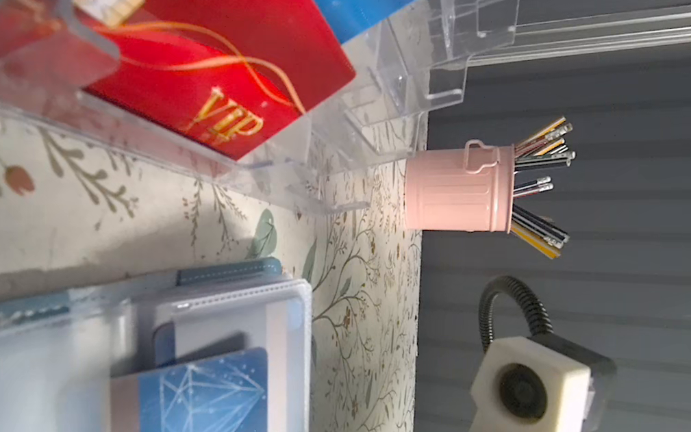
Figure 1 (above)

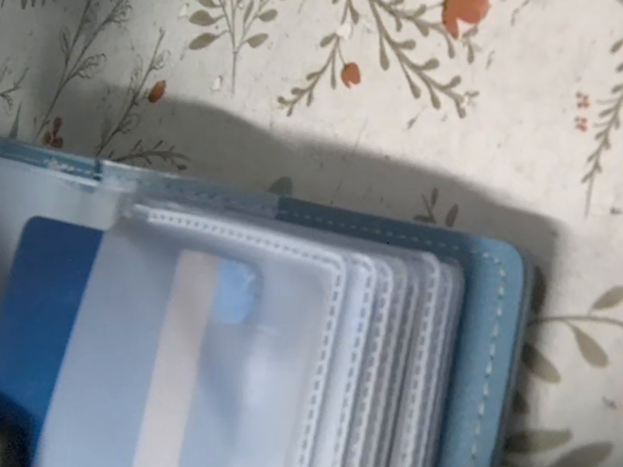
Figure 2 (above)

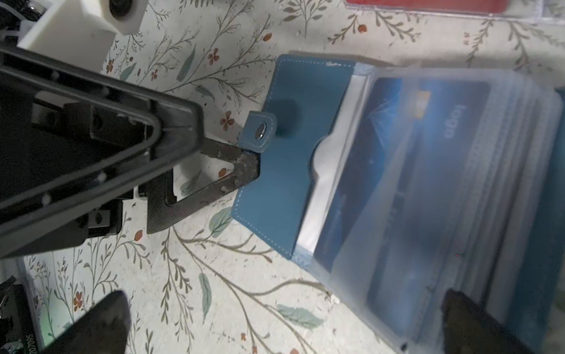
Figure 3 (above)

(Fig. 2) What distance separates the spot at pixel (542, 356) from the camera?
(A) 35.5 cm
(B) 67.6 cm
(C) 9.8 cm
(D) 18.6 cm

(C) 9.8 cm

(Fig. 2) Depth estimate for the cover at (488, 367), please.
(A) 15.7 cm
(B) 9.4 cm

(B) 9.4 cm

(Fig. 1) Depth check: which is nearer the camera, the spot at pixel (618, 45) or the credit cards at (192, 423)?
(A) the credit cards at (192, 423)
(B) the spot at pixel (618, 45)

(A) the credit cards at (192, 423)

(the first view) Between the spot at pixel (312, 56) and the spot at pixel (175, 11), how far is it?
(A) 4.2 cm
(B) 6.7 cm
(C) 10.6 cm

(A) 4.2 cm

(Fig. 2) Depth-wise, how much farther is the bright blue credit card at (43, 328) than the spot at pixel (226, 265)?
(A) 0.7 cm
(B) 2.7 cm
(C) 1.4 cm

(B) 2.7 cm

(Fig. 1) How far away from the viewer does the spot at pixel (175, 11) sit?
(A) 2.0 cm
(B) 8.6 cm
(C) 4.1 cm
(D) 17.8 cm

(B) 8.6 cm

